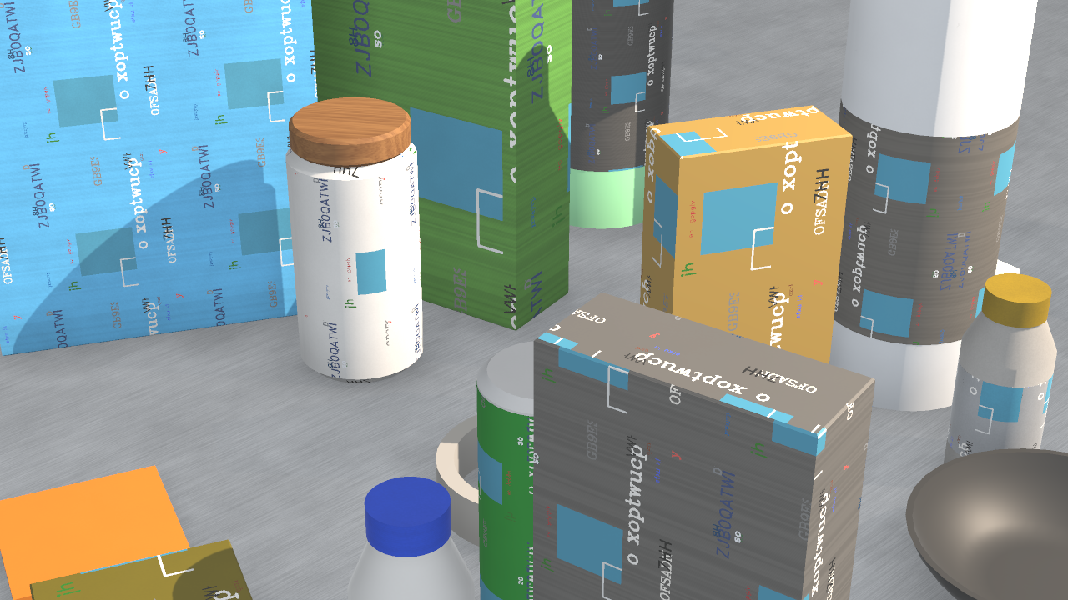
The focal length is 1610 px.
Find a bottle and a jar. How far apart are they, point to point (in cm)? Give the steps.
Bottle: at (1004, 370), depth ≈ 75.0 cm
Jar: at (355, 238), depth ≈ 82.3 cm
Offset in the image plane ≈ 31.6 cm
Depth offset = 82.3 − 75.0 = 7.3 cm
Distance = √(offset in the image plane² + depth offset²) = √(31.6² + 7.3²) = 32.4 cm
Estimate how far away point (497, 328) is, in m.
0.924
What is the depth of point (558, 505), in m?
0.541
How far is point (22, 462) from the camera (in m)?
0.802
